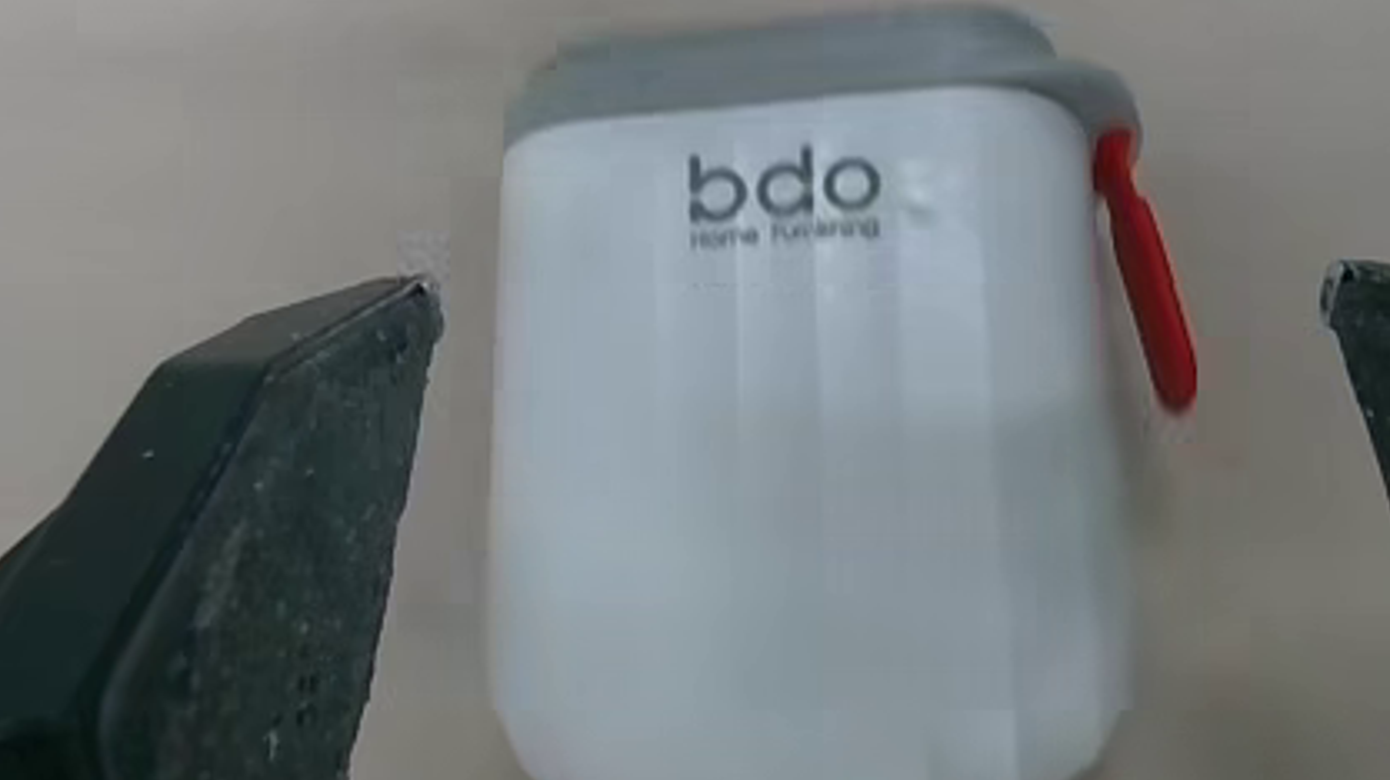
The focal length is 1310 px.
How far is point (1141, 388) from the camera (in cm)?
15.5
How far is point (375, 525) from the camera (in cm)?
9.4
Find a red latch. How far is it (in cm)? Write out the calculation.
Position in the image: (1138, 245)
Endpoints: (1107, 136), (1185, 408)
Size in pixels = √((1185 - 1107)² + (408 - 136)²) = 283 px
True size ≈ 3.0 cm
Distance = focal length × true size / size in pixels = 1310 × 3.0 / 283 = 13.9 cm
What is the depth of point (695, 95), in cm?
13.7
